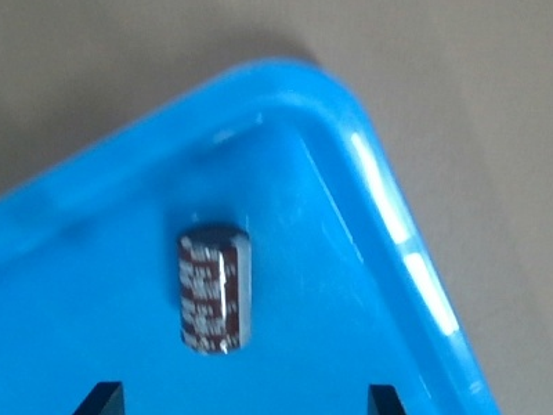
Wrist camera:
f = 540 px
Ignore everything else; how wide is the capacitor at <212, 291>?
2.9 centimetres
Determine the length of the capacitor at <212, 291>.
5.3 centimetres
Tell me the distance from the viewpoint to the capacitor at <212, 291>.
20.8 centimetres
